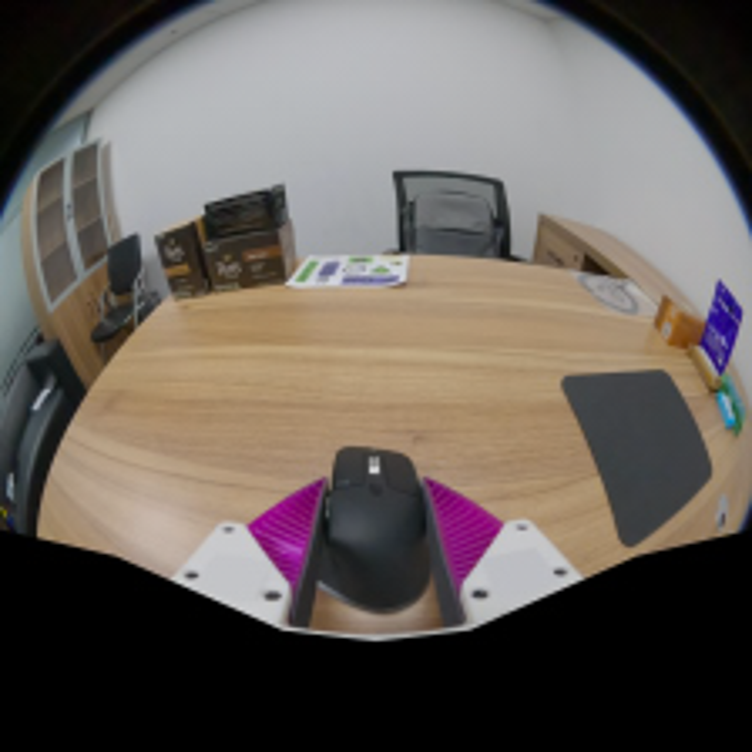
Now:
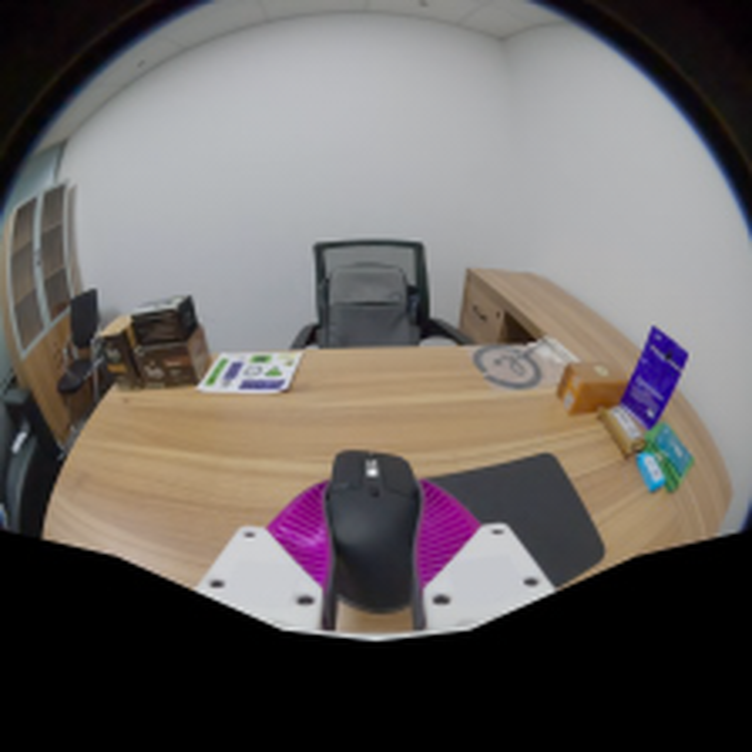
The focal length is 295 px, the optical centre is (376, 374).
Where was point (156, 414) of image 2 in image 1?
[230, 314]
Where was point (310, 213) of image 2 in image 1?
[377, 150]
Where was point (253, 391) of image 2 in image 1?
[359, 285]
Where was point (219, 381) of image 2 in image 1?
[313, 278]
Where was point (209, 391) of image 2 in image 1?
[302, 286]
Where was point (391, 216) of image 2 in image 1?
[460, 158]
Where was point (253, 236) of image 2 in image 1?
[315, 172]
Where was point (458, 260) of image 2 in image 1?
[526, 207]
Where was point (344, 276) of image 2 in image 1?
[429, 201]
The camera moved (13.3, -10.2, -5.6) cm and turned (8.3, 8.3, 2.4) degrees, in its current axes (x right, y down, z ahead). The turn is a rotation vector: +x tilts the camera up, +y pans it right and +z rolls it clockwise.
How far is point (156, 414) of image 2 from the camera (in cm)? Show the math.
Match in image 1: (230, 314)
Lens distortion: too large to triangulate
Estimated depth ≈ 43.8 cm
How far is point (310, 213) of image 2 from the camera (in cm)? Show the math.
Match in image 1: (377, 150)
Lens distortion: too large to triangulate
Estimated depth ≈ 140.7 cm
